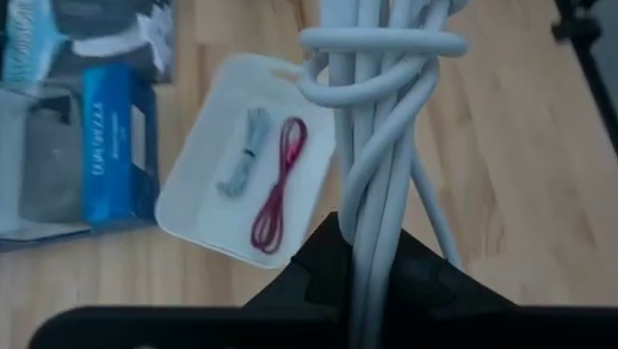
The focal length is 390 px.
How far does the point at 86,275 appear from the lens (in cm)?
42.7

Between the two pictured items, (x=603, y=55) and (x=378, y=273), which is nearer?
(x=378, y=273)

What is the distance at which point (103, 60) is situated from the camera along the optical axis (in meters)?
0.502

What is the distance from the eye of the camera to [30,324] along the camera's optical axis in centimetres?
41.6

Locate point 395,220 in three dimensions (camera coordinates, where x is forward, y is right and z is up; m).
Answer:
(0.081, 0.018, -0.010)

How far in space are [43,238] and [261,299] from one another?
0.460m

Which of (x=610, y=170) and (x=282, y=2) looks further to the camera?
(x=282, y=2)

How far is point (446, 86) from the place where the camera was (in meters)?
0.466

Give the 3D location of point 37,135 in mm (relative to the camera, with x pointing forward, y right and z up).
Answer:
(421, -289, 41)

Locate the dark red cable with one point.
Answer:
(278, 188)

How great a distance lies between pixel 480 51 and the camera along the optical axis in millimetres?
477

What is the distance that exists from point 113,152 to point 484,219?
396 millimetres

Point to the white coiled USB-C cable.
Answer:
(377, 129)

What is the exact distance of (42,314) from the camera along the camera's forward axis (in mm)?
418

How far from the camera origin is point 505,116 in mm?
449

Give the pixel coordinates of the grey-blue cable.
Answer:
(254, 138)

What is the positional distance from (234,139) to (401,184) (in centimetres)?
39.5

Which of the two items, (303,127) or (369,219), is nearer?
(369,219)

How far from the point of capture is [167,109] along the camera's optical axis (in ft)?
1.578

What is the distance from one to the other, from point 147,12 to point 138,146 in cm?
21.6
